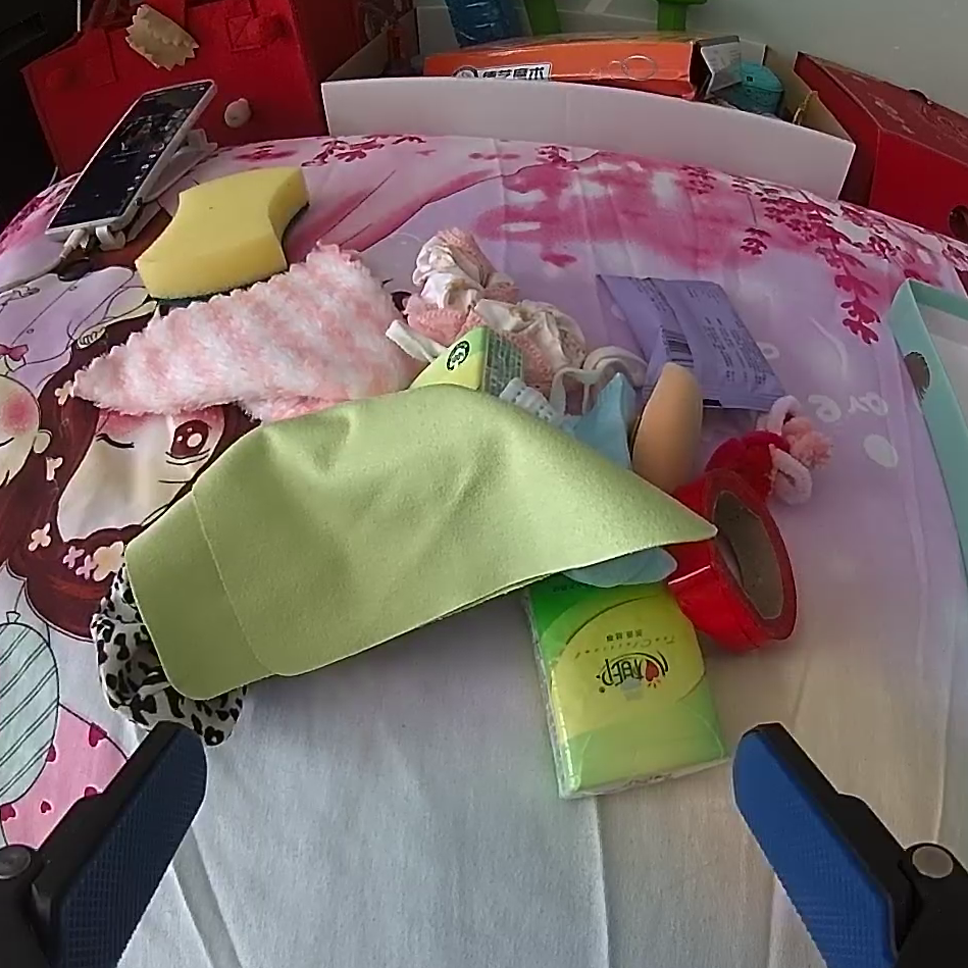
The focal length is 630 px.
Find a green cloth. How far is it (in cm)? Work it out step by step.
Pixel: (346, 526)
Endpoints: (369, 399), (442, 616)
Span in pixels = sqrt((442 - 369)^2 + (616 - 399)^2) = 229 px
Physical span ≈ 6.3 cm
Distance = focal length * physical span / span in pixels = 630 * 6.3 / 229 = 17.3 cm
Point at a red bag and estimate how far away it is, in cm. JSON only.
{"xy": [272, 30], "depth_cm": 33.0}
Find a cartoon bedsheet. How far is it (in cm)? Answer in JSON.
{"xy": [392, 955], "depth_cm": 15.0}
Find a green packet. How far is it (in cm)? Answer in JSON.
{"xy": [623, 669], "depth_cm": 16.8}
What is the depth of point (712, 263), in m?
0.295
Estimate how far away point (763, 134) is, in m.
0.346
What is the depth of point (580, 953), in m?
0.149
